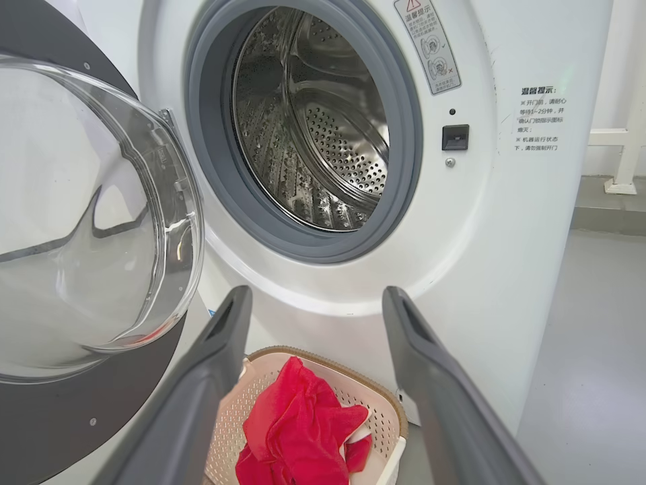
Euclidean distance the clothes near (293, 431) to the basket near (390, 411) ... 5.1 inches.
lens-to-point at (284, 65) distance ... 24.9 inches.
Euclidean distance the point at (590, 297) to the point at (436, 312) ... 22.1 inches.
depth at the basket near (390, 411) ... 17.3 inches.
